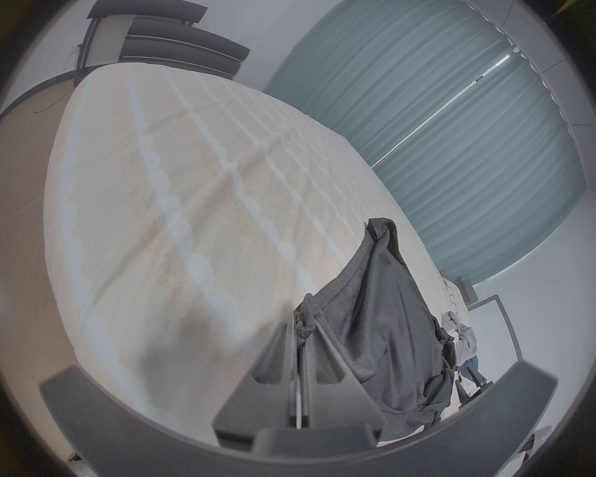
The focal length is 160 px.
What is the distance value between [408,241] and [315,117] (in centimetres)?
155.9

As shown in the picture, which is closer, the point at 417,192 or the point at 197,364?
the point at 197,364

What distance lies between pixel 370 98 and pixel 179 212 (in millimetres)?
1784

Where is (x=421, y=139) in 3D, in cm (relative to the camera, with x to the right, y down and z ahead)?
(107.7, -85.7, 103.8)

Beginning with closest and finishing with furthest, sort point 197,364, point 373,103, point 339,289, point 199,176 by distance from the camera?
point 197,364, point 199,176, point 339,289, point 373,103

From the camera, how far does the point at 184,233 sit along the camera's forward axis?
0.328 feet

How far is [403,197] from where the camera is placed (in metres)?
1.32

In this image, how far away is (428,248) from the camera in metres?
1.34

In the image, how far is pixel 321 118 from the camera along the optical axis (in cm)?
142.3

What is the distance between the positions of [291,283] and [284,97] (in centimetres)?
218.2

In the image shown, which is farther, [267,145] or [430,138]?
[430,138]

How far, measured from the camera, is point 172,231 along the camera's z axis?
9.4cm

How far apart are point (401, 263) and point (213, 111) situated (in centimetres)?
49.1

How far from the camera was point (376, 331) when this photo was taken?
15.6 centimetres

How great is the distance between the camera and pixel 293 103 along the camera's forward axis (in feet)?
4.91

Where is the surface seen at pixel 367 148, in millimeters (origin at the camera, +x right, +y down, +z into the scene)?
(665, -842, 1325)

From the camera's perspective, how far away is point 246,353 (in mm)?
86

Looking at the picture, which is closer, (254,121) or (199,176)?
(199,176)

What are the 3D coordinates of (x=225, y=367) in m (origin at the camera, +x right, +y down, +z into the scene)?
(-0.043, 0.077, 0.075)

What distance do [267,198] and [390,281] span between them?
9.03 inches

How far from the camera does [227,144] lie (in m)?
0.18

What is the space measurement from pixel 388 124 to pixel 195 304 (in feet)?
5.69

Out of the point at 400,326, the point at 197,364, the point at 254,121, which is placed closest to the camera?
the point at 197,364
